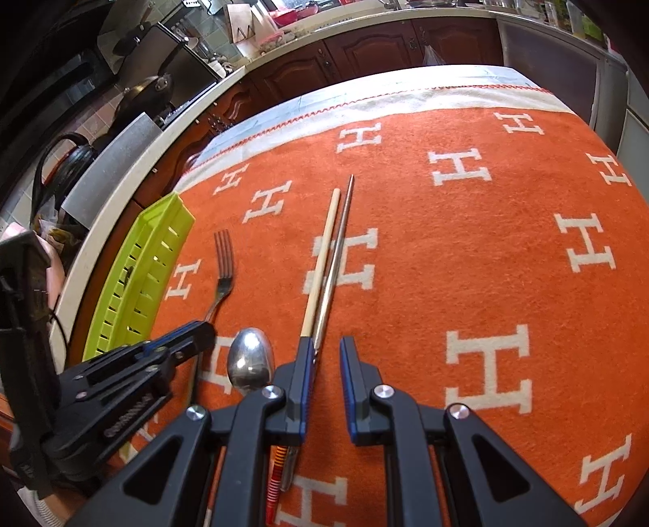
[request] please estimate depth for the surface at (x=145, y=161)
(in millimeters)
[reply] 388 mm, roughly.
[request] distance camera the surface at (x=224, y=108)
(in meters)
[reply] It's roughly 0.65 m from the lens.
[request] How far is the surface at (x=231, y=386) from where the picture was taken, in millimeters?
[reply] Roughly 144 mm from the viewpoint.
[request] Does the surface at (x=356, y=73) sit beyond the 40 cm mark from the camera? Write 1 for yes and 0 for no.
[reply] 1
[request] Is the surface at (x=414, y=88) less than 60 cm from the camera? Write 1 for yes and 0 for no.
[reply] 1
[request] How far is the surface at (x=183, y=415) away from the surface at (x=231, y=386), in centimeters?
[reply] Estimated: 9 cm.
